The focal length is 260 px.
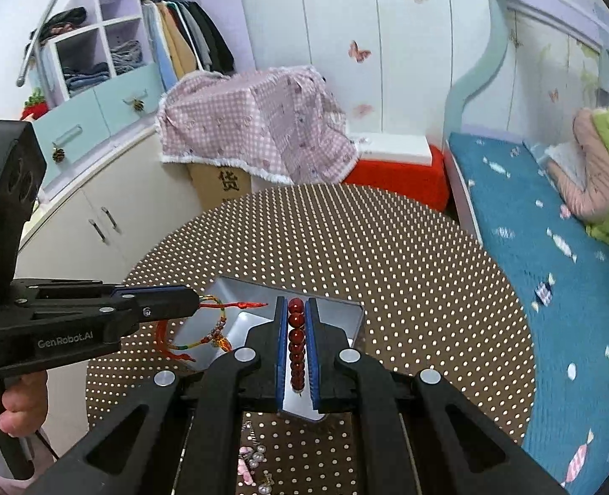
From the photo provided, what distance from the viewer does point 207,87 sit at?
1.029 metres

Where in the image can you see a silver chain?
(259, 449)

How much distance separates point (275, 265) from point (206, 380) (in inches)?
10.74

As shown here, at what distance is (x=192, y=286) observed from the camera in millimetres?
326

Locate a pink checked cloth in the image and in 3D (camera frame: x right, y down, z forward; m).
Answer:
(249, 126), at (-0.192, -0.424, 0.832)

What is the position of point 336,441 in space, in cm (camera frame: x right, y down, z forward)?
(3.0, 16.7, 17.8)

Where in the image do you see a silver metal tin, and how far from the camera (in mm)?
(339, 310), 199 mm

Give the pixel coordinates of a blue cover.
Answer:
(527, 227)

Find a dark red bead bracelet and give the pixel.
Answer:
(296, 348)

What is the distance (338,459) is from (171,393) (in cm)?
18.8

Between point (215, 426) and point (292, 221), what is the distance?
0.357m

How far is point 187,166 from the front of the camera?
3.638ft

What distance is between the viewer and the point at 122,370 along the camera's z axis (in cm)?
23.7

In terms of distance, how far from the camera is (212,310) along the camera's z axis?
24.0 cm

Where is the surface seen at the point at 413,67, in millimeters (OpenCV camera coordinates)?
(600, -958, 1063)

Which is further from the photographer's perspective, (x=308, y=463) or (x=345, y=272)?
(x=345, y=272)

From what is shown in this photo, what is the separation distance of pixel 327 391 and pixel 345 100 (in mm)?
1563

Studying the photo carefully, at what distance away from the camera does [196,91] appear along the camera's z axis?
1.003 m

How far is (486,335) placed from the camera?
0.718 feet

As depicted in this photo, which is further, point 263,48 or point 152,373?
point 263,48

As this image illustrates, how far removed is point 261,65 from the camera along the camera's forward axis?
126.6 cm

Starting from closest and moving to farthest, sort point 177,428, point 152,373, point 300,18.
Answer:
point 177,428 < point 152,373 < point 300,18
